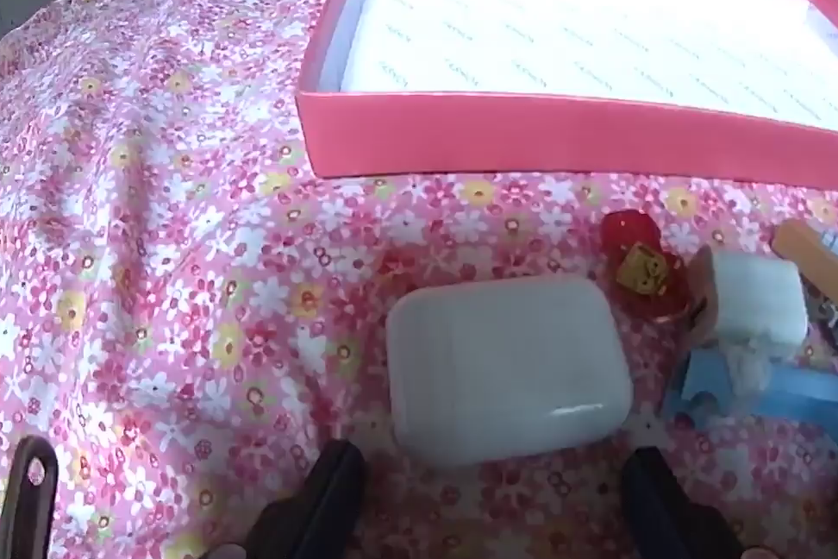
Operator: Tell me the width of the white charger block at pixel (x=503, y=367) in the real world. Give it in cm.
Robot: 5.3 cm
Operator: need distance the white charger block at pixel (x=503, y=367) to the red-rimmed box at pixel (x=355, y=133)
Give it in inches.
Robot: 3.4 in
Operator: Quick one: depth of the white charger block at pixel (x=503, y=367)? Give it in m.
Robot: 0.114 m
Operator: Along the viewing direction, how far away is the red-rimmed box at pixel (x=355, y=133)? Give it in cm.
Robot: 14.8 cm
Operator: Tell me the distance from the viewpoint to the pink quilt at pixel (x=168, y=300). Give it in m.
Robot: 0.138 m
